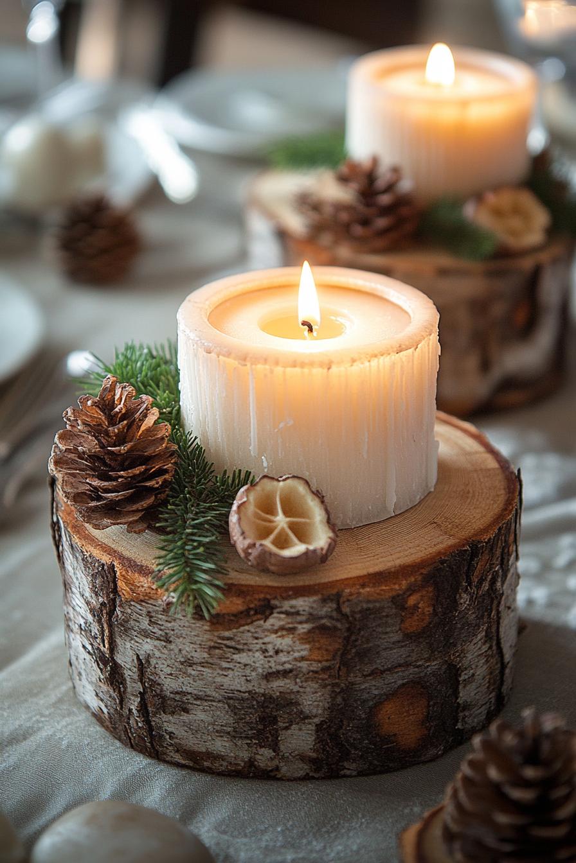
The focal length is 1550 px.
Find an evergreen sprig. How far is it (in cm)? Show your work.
Pixel: (188, 487)
Opposite edges: (141, 344), (211, 614)
Apparent span = sqrt((211 - 141)^2 + (614 - 344)^2) = 279 px
Physical span: about 9.6 cm
Distance from the camera = focal length * physical span / apparent span = 1550 * 9.6 / 279 = 53.3 cm
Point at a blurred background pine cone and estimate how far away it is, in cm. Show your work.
Pixel: (361, 208)
Opposite edges: (299, 208), (417, 209)
Apparent span = sqrt((417 - 299)^2 + (209 - 208)^2) = 118 px
Physical span: about 5.8 cm
Distance from the camera = focal length * physical span / apparent span = 1550 * 5.8 / 118 = 76.2 cm
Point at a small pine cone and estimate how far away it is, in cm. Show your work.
Pixel: (114, 457)
Opposite edges: (108, 374), (117, 523)
Apparent span = sqrt((117 - 108)^2 + (523 - 374)^2) = 149 px
Physical span: about 5.2 cm
Distance from the camera = focal length * physical span / apparent span = 1550 * 5.2 / 149 = 54.1 cm
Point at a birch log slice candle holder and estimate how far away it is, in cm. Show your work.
Pixel: (312, 637)
Opposite edges: (73, 682), (512, 596)
Apparent span = sqrt((512 - 73)^2 + (682 - 596)^2) = 447 px
Physical span: about 15.5 cm
Distance from the camera = focal length * physical span / apparent span = 1550 * 15.5 / 447 = 53.7 cm
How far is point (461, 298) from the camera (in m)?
0.771
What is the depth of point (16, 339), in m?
0.786
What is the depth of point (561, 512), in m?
0.714
